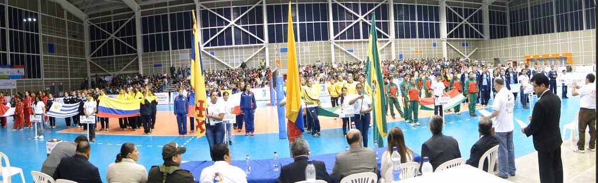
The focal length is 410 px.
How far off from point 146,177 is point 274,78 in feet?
69.1

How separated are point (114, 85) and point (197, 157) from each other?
102 feet

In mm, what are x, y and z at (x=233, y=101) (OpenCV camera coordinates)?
(-2250, 343, 14078)

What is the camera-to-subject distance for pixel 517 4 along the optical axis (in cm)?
4350

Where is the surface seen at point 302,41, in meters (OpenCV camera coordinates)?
(0.35, -4.57, 37.03)

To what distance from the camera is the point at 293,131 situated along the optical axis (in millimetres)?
7094

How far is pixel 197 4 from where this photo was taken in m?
35.4

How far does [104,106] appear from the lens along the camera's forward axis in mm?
15086

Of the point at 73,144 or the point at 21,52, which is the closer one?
the point at 73,144

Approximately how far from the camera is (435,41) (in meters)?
40.1

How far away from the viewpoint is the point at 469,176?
2133 mm

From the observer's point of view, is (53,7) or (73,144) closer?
(73,144)

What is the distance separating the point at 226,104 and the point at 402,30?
31113 millimetres

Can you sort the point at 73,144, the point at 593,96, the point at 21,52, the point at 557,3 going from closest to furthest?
the point at 73,144 < the point at 593,96 < the point at 21,52 < the point at 557,3

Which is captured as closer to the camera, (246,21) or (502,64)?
(246,21)

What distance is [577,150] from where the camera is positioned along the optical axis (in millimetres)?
7879

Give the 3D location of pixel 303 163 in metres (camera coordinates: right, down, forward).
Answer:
(0.05, 0.79, 4.50)

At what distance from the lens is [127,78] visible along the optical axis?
3725 centimetres

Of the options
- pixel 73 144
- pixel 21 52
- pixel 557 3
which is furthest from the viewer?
pixel 557 3

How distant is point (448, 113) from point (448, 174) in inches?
579

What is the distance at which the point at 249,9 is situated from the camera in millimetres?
35812

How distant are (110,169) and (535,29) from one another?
4632cm

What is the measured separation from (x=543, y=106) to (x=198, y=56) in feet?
18.9
